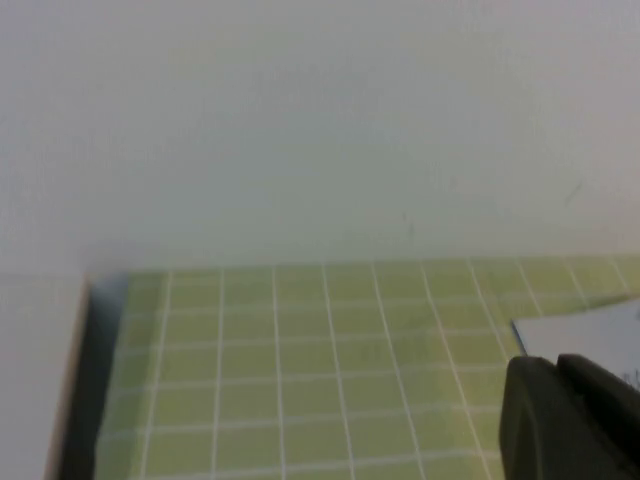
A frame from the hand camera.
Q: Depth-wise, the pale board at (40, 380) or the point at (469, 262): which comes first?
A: the pale board at (40, 380)
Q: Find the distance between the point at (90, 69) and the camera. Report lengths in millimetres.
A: 443 mm
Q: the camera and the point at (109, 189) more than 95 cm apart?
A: no
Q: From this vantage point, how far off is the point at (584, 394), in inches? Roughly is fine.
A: 4 in
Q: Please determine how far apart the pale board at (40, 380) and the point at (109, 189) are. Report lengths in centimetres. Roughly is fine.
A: 17 cm
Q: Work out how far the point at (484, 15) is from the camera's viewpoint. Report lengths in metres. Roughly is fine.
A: 0.44 m
